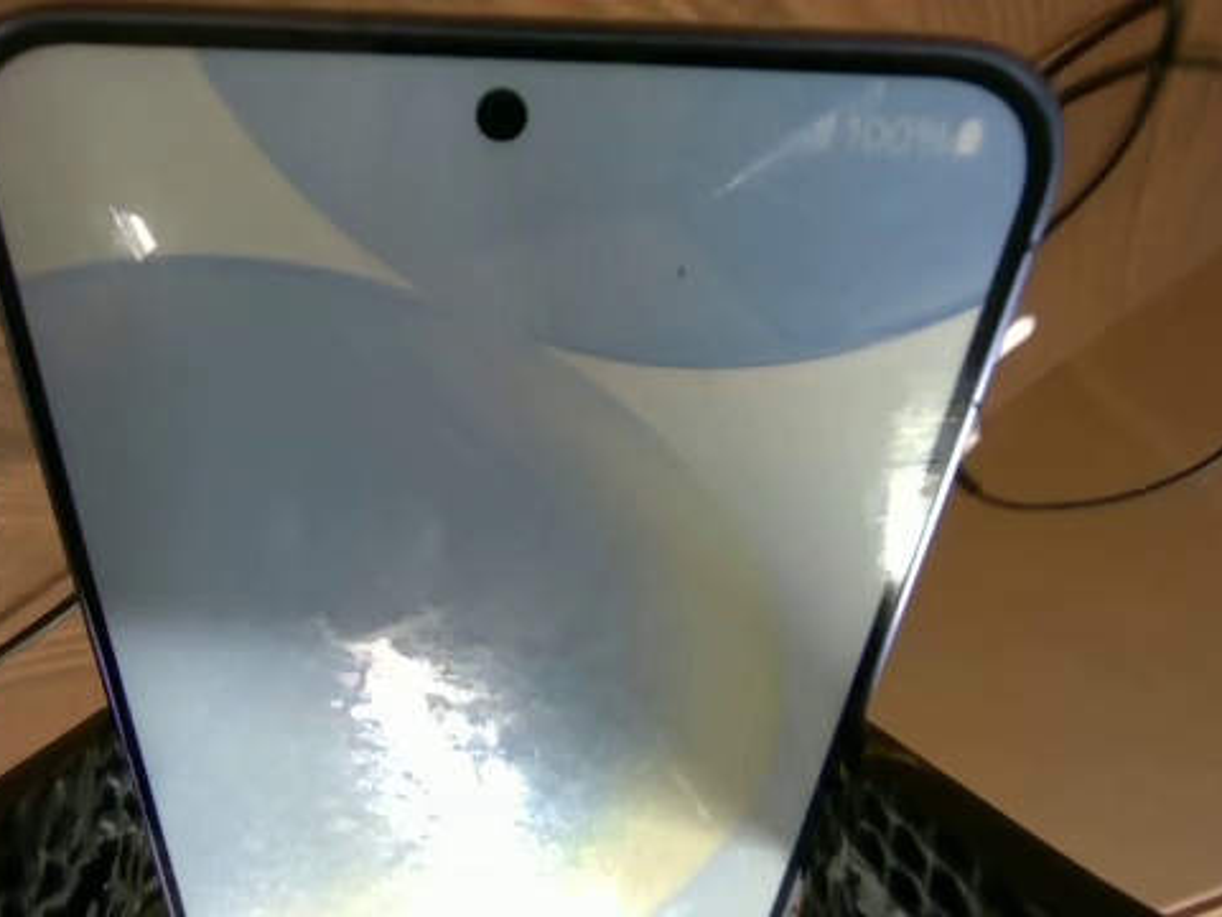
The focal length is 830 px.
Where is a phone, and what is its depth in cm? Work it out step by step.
Location: (507, 306)
Opposite edges: (41, 459), (941, 481)
Size in the image = sqrt((941 - 41)^2 + (481 - 459)^2) = 900 px
Actual size: about 7.5 cm
Distance = focal length * actual size / size in the image = 830 * 7.5 / 900 = 6.9 cm
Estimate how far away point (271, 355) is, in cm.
6.6
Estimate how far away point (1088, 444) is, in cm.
76.5
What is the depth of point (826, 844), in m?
0.088
